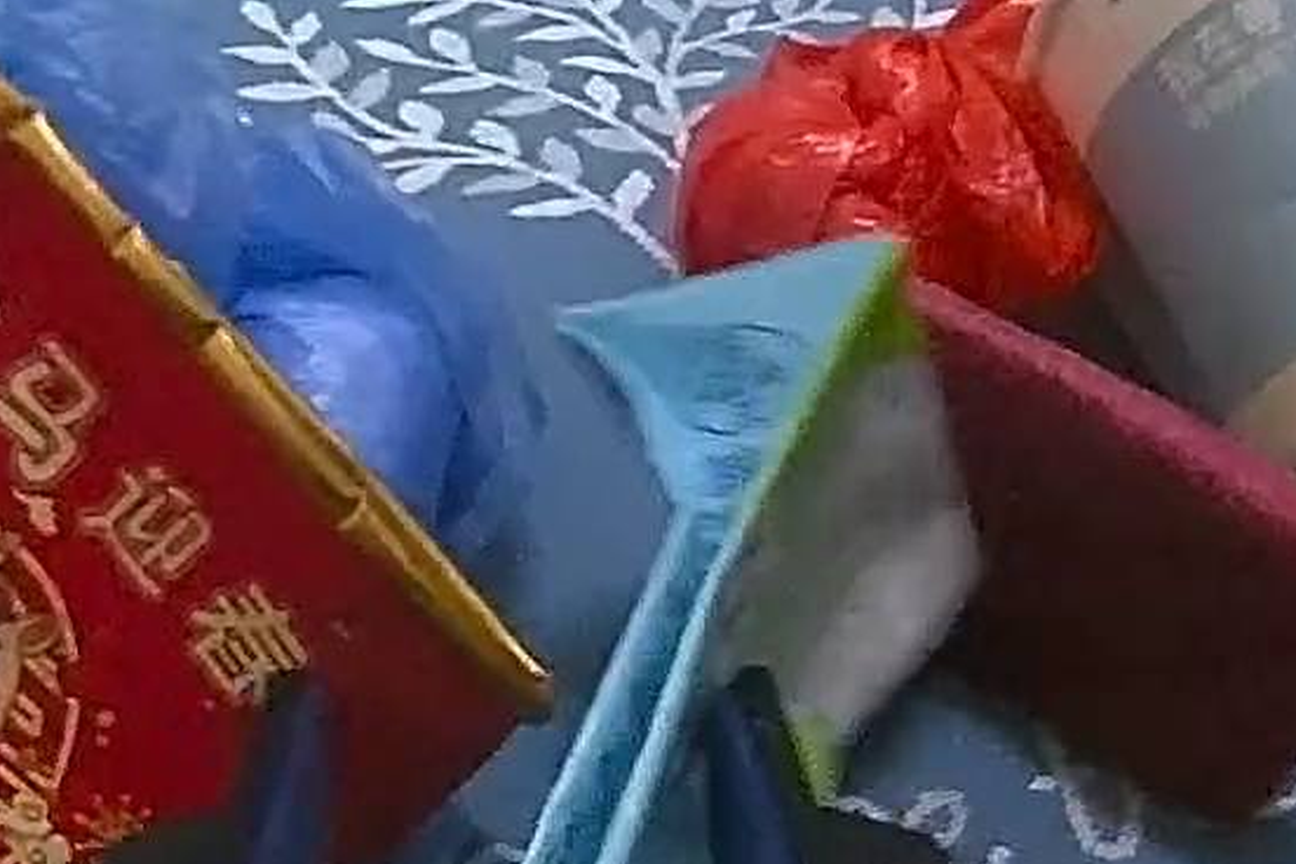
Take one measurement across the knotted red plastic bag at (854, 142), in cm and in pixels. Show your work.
Physical size ≈ 5.2 cm
Endpoints: (683, 171), (1047, 110)
Size in the image = √((1047 - 683)² + (171 - 110)²) = 369 px
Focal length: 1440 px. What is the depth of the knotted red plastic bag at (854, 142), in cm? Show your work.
Distance = focal length · physical size / size in the image = 1440 · 5.2 / 369 = 20.3 cm
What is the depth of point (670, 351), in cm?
13.9
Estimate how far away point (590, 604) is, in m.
0.176
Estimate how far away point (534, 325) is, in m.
0.213
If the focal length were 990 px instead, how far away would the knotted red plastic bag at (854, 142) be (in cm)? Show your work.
Distance = focal length · physical size / size in the image = 990 · 5.2 / 369 = 14.0 cm
